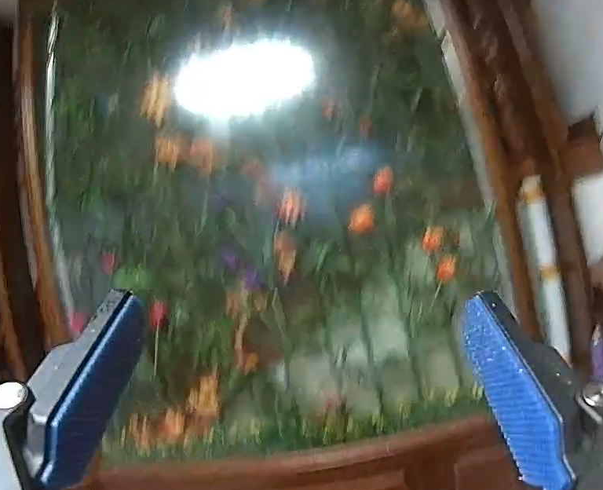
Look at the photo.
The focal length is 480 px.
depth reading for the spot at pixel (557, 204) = 1.7 m
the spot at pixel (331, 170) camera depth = 1.7 m
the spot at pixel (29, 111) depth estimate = 1.8 m
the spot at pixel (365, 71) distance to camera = 1.7 m
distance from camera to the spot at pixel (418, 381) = 1.7 m
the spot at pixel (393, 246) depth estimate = 1.7 m
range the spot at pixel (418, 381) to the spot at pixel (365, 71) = 1.2 m
